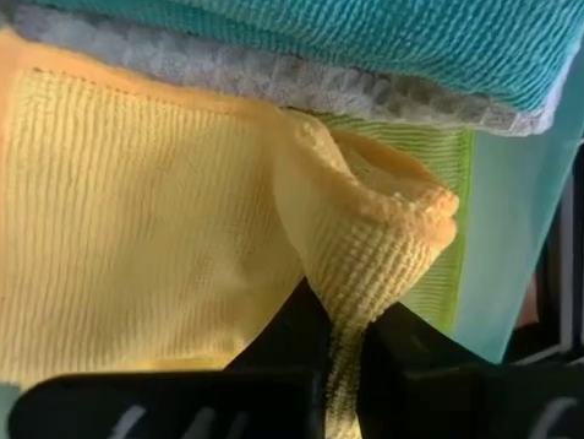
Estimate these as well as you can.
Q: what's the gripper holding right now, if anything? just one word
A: cloth
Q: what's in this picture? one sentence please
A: a black gripper is pinching a yellow ribbed cloth, with teal, grey and green cloths lying around it on a pale greenish surface.
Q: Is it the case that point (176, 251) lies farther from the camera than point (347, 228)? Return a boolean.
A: true
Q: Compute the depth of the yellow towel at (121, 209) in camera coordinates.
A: 103 mm
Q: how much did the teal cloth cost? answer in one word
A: unknown
